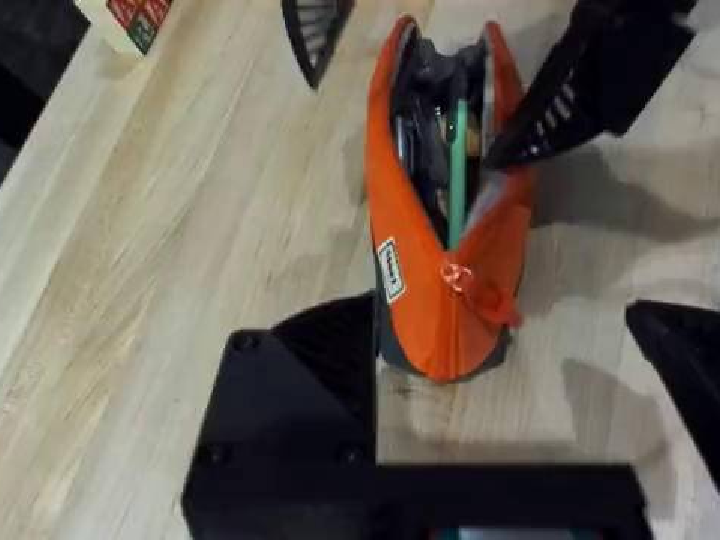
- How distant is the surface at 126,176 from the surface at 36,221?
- The distance is about 82 mm.
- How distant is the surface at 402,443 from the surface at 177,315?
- The distance is about 186 mm.
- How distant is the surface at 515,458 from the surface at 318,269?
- The distance is about 181 mm.
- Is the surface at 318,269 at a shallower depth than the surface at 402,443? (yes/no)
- No.
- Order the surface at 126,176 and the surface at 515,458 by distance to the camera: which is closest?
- I'd say the surface at 515,458.
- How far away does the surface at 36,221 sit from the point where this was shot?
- Looks like 459 mm.
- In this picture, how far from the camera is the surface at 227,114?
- Looks like 460 mm.
